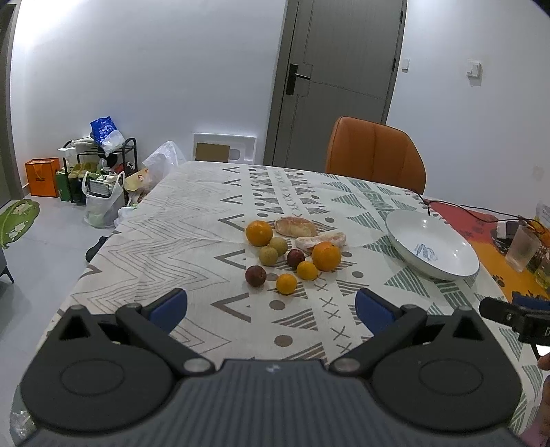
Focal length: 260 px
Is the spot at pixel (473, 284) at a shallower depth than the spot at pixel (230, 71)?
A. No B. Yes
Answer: B.
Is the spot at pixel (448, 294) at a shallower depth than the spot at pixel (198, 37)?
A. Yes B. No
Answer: A.
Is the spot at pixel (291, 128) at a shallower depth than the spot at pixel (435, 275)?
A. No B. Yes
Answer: A.
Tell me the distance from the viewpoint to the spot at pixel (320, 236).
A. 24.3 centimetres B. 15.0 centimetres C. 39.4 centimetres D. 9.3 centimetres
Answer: C.
